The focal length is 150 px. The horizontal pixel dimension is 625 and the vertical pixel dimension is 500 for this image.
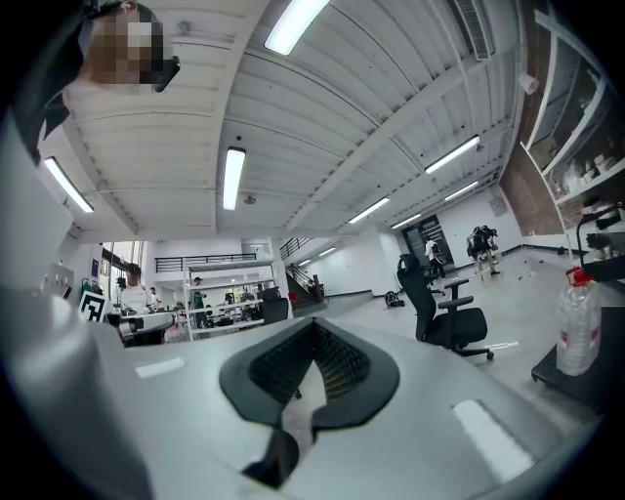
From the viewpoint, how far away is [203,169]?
1.669 m

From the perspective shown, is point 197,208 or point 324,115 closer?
point 324,115

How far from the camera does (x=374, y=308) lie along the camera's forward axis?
13.111 feet

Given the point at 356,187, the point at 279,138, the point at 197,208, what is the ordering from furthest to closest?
the point at 356,187 → the point at 197,208 → the point at 279,138

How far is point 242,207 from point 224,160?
1264 millimetres

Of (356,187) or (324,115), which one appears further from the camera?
(356,187)

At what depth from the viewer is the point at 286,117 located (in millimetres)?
1370

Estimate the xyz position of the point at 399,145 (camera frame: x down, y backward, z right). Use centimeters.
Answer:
(-173.9, -203.4, 142.6)

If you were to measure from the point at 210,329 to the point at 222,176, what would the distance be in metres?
2.633

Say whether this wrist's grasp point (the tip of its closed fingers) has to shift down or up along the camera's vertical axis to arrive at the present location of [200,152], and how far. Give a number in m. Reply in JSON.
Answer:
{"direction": "up", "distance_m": 1.255}

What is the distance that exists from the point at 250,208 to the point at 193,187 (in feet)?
4.015

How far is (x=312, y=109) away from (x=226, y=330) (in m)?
4.018

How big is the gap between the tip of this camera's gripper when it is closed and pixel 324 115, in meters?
2.117

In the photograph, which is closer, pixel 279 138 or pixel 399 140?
pixel 279 138

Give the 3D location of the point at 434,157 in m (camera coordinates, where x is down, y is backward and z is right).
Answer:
(-1.907, -2.378, 2.522)

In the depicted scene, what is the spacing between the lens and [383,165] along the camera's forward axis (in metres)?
2.533

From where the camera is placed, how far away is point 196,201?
2.213m

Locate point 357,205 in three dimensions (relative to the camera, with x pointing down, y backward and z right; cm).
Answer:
(-114.7, -397.5, 115.8)

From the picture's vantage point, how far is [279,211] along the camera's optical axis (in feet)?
11.170

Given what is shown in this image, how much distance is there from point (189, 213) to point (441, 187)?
6799 mm

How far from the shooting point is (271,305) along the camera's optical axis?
1.637 meters

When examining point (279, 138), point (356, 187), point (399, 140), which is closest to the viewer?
point (279, 138)

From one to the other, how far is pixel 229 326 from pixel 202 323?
53.1 cm

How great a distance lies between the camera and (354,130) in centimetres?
171.3

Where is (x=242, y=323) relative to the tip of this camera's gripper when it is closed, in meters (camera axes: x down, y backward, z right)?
(1.452, -2.388, -1.429)

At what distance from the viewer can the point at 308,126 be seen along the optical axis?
1.551 meters

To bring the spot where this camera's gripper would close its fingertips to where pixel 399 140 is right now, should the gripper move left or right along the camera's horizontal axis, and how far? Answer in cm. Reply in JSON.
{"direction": "right", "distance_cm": 138.5}
